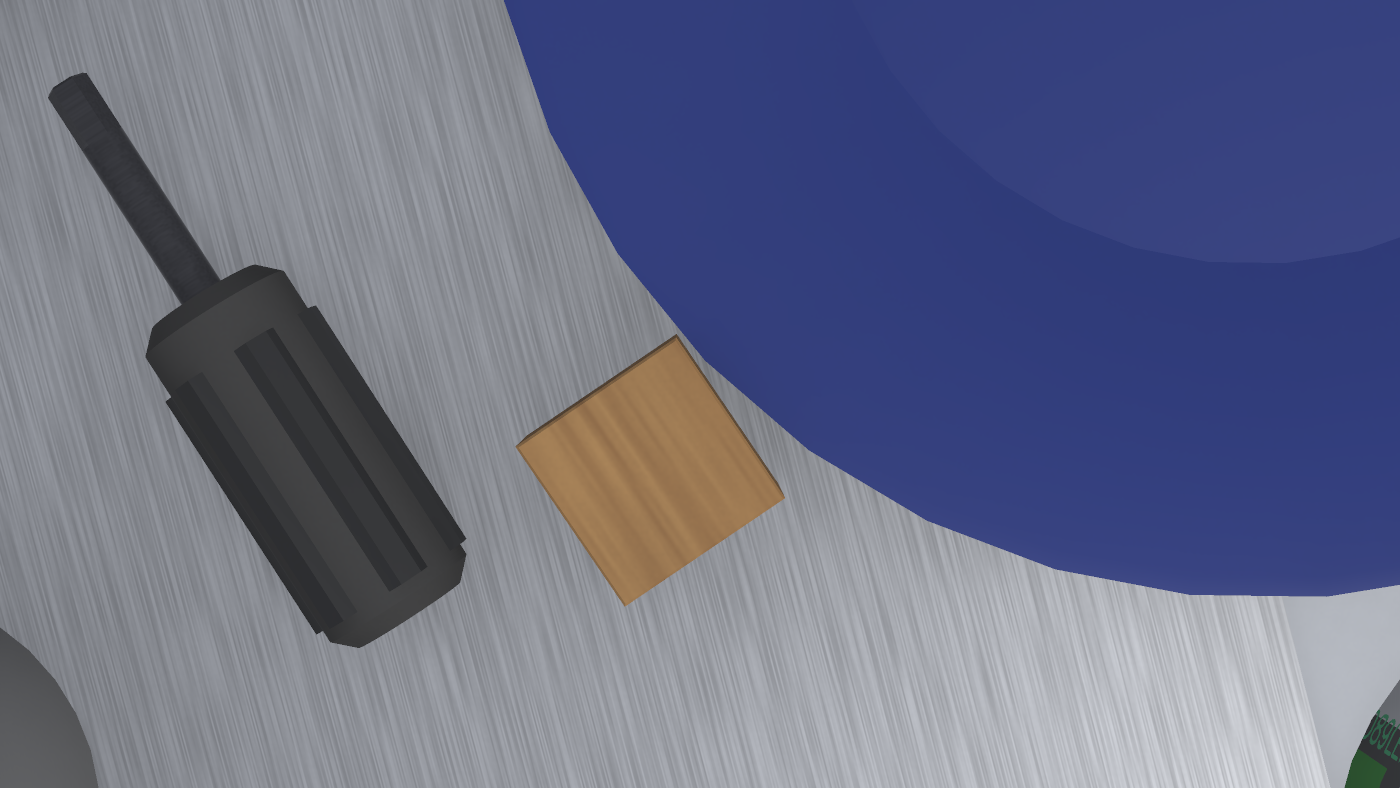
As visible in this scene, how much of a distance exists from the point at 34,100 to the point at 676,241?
0.102m

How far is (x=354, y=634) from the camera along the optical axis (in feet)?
1.233

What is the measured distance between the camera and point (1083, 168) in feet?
1.285

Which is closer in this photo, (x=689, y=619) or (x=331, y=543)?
(x=331, y=543)

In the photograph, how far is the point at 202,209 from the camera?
39.5cm

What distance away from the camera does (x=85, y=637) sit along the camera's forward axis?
15.66 inches

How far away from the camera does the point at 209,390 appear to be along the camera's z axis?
37.2 centimetres

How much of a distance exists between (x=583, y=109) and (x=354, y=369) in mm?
52

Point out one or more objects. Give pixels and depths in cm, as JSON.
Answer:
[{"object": "screwdriver", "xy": [280, 415], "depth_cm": 37.1}]

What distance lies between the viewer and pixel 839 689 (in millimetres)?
399

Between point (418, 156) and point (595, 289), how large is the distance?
34 mm

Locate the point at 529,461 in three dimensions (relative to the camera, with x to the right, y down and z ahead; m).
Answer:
(-0.025, 0.010, 0.369)

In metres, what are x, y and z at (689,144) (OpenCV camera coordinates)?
(-0.002, -0.037, 0.382)

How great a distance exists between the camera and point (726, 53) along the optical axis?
38.4 centimetres

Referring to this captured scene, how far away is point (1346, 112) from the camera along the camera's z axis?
0.392 meters

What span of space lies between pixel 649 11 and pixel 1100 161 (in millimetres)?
73
